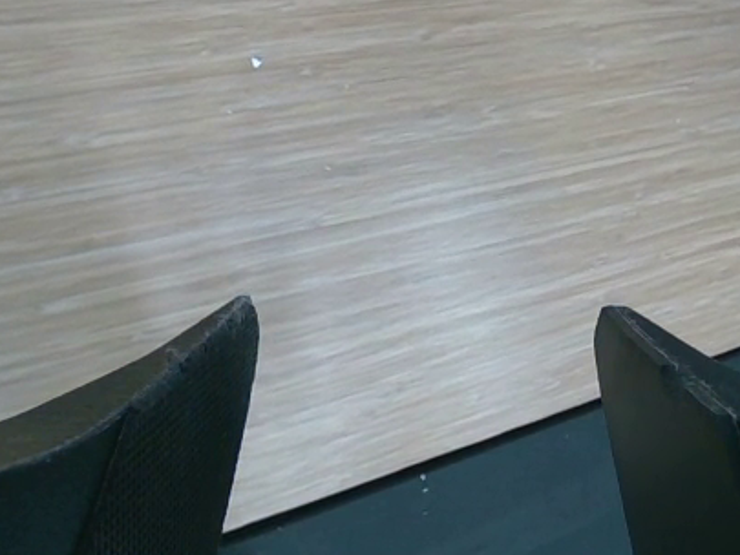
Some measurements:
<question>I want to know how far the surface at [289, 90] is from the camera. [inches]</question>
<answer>13.8</answer>
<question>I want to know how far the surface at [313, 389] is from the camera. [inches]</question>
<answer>14.0</answer>
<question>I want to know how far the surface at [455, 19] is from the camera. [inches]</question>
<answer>14.8</answer>
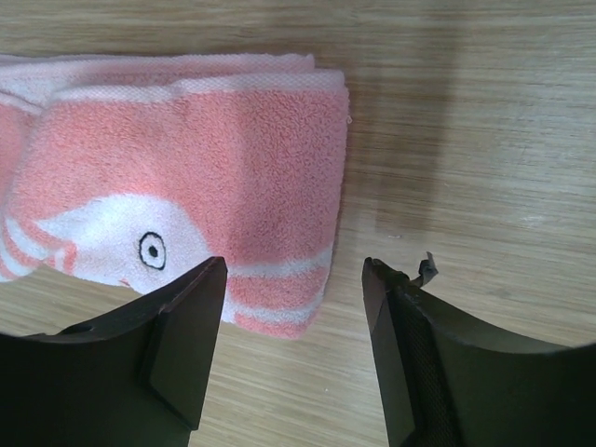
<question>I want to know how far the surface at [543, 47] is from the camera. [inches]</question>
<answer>4.5</answer>
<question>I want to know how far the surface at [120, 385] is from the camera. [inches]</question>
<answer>2.8</answer>
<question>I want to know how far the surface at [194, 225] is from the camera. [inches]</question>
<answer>6.4</answer>
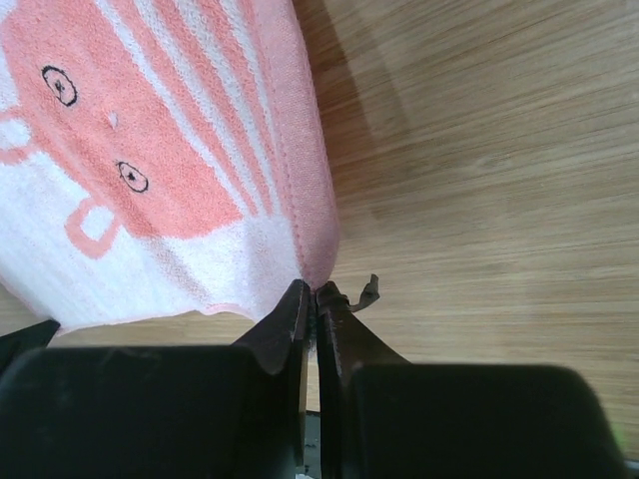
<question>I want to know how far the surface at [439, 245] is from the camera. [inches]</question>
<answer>6.3</answer>
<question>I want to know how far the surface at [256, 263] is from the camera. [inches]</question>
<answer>8.4</answer>
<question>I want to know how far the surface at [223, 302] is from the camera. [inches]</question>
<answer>9.9</answer>
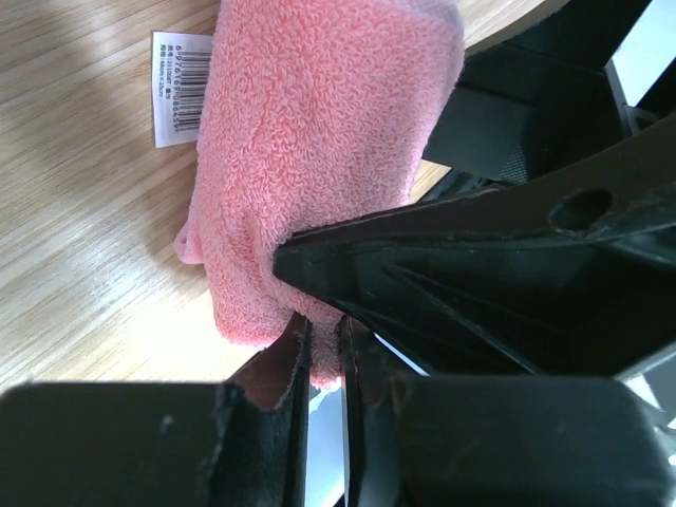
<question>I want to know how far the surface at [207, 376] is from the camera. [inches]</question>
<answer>8.2</answer>
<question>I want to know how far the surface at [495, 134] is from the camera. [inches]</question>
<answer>6.1</answer>
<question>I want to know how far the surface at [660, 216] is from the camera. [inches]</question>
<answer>2.4</answer>
